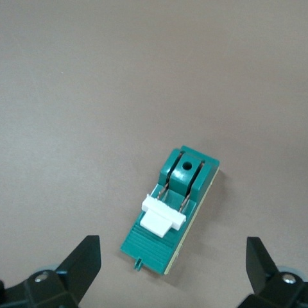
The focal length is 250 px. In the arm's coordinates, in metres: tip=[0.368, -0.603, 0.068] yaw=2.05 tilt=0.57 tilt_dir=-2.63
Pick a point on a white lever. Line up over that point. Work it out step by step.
White lever: at (163, 213)
Going straight down, the gripper lands at: (180, 261)
Offset right in the image ≈ -0.012 m
Offset up in the image ≈ 0.033 m
Image right, in the arm's axes = (cos(yaw), sin(yaw)) = (cos(2.05), sin(2.05)) = (-0.461, 0.887)
Image up, in the arm's axes = (-sin(yaw), cos(yaw)) = (-0.887, -0.461)
Move = offset right × image right + offset up × image up = -0.012 × (-0.461, 0.887) + 0.033 × (-0.887, -0.461) = (-0.024, -0.026) m
Goal = tip + move = (0.368, -0.603) + (-0.024, -0.026) = (0.344, -0.629) m
Length of the move = √((-0.024)² + (-0.026)²) = 0.035 m
Lined up before the move (within 0.02 m)? 0.035 ≥ 0.02, so no
